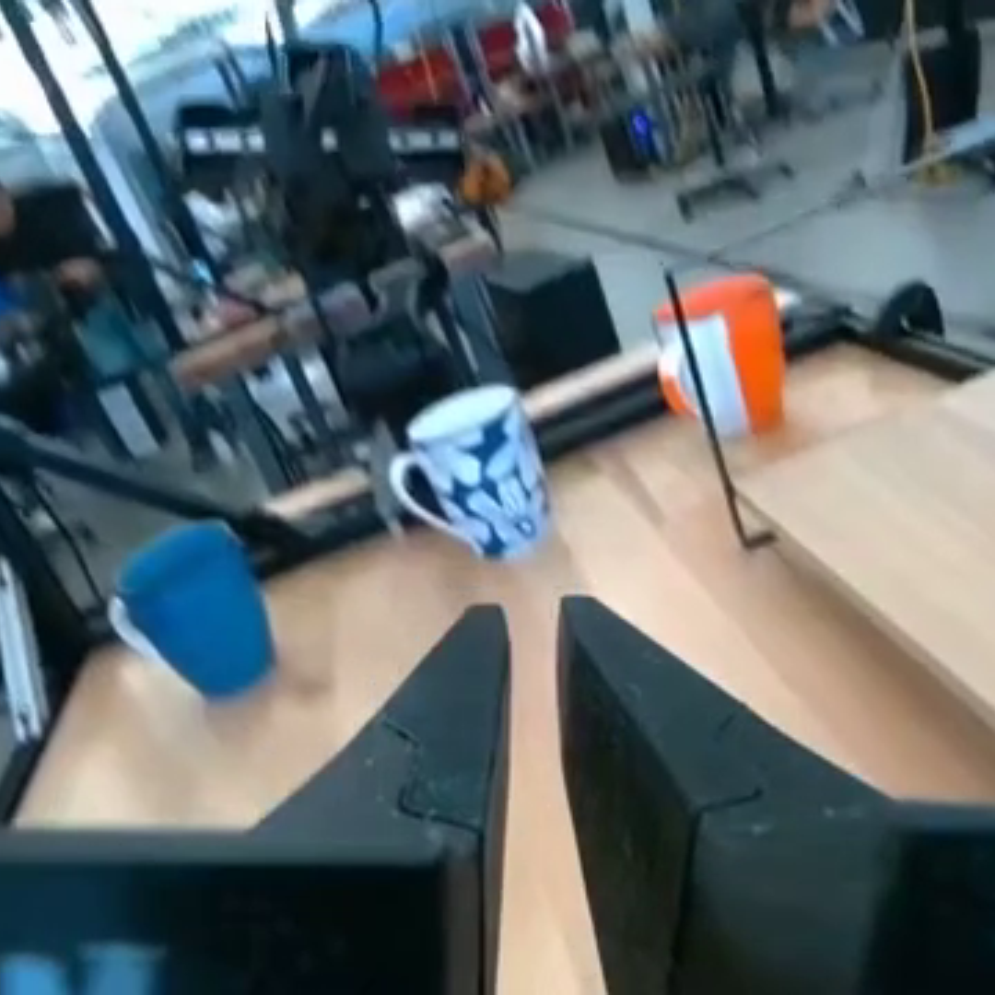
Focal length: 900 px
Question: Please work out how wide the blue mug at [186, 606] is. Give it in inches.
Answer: 4.1

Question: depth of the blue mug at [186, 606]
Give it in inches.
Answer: 23.3

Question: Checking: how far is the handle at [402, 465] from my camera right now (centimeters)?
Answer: 63.6

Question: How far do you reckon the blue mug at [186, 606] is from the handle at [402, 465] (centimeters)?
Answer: 17.5

